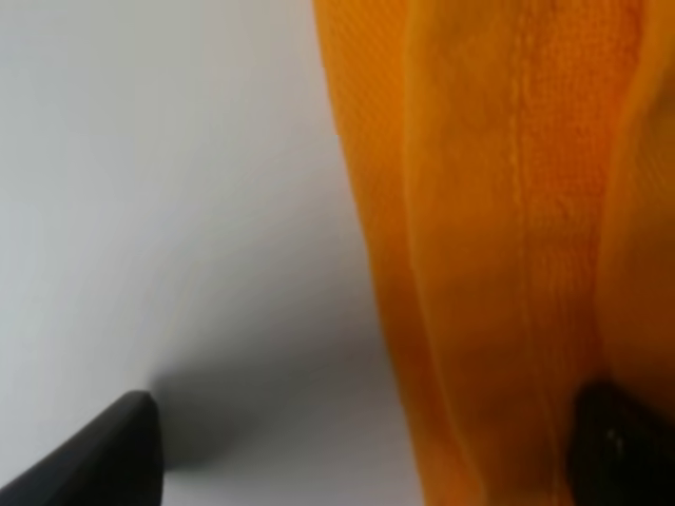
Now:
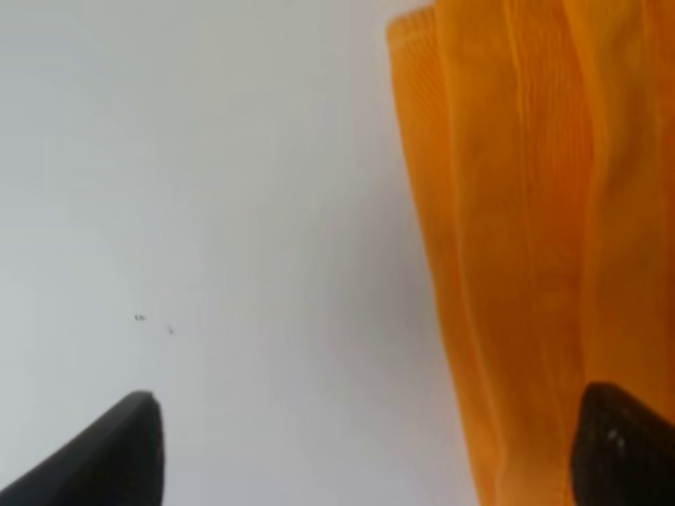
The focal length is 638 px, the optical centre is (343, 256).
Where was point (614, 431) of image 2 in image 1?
on the gripper
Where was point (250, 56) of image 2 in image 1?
out of view
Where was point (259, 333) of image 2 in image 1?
[118, 299]
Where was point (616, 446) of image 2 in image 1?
on the gripper
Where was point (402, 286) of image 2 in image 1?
[329, 232]
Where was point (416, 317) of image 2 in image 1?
[349, 277]
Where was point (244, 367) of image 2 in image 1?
[97, 347]
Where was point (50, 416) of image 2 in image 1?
out of view
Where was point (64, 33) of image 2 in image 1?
out of view
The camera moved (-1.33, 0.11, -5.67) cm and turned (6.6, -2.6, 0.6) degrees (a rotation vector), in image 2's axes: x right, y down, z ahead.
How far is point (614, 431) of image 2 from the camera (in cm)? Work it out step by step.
Match in image 1: it moves with the camera, so can't triangulate
Estimated depth ≈ 10.5 cm
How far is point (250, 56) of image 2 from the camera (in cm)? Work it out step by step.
Match in image 1: out of view, so can't triangulate
Estimated depth ≈ 16.1 cm
